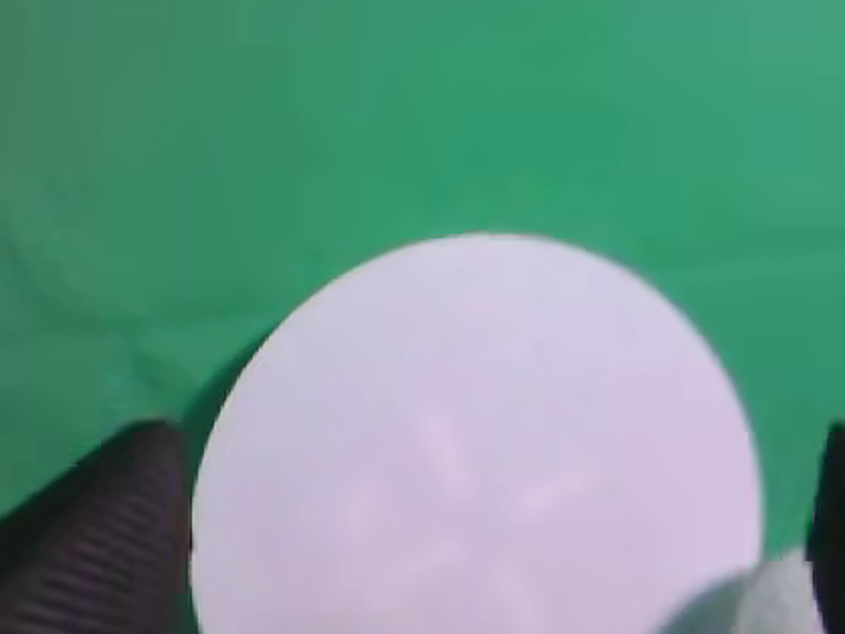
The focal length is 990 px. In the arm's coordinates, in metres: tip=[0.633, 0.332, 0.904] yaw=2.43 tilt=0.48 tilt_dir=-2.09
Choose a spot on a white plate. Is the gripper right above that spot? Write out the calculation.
White plate: at (474, 493)
Going straight down, the gripper lands at: (541, 430)
Error right in the image ~ -0.014 m
Error up in the image ~ -0.012 m
Image right, in the arm's axes = (cos(yaw), sin(yaw)) = (cos(2.43), sin(2.43)) = (-0.757, 0.653)
Image up, in the arm's axes = (-sin(yaw), cos(yaw)) = (-0.653, -0.757)
Move = error right * image right + error up * image up = -0.014 * (-0.757, 0.653) + (-0.012) * (-0.653, -0.757) = (0.018, 0.000) m
Target = tip + move = (0.633, 0.332) + (0.018, 0.000) = (0.651, 0.332) m
Length of the move = sqrt(0.018**2 + 0.000**2) = 0.018 m
Lined up (within 0.02 m)? 0.018 < 0.02, so yes
